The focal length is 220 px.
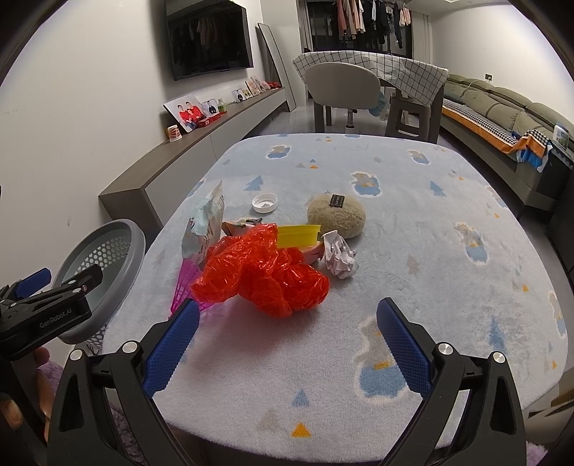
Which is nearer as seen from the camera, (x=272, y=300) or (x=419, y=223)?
(x=272, y=300)

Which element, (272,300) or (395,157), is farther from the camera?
(395,157)

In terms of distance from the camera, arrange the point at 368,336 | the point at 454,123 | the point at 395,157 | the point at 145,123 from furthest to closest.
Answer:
the point at 454,123
the point at 145,123
the point at 395,157
the point at 368,336

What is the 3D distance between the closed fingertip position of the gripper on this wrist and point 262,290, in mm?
44

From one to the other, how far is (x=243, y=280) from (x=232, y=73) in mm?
2235

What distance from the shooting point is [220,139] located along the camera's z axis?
1095mm

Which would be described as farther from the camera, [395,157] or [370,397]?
[395,157]

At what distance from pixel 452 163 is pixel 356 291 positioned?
484mm

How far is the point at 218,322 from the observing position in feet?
0.695

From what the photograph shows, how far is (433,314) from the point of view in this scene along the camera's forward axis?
0.188 meters

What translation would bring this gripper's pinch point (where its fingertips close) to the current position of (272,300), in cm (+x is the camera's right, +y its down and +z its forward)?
(-1.4, 0.8, 4.2)

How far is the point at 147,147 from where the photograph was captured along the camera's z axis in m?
0.903

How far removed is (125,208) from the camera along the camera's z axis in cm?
68.5

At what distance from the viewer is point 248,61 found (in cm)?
167.2

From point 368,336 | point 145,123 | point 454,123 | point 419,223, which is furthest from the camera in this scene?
point 454,123

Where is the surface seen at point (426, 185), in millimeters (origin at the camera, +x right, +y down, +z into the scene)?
(268, -116, 356)

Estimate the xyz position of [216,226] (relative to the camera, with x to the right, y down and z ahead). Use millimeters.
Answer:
(-74, -20, 222)

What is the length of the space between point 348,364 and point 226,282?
5.01 inches

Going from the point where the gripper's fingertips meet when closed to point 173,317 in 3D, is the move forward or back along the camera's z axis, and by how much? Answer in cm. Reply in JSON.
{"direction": "back", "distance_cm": 4.3}

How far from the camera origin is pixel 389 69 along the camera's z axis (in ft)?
2.275

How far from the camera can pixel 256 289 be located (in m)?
0.168

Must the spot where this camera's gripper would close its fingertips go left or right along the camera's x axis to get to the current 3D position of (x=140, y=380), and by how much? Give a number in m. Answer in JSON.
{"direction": "left", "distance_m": 0.052}

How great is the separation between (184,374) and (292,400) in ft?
0.348

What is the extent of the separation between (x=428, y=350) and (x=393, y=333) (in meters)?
0.025

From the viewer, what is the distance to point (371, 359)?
170 millimetres

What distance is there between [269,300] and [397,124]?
1.619 meters

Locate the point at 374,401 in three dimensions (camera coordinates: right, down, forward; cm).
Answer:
(7.3, 13.3, 14.2)
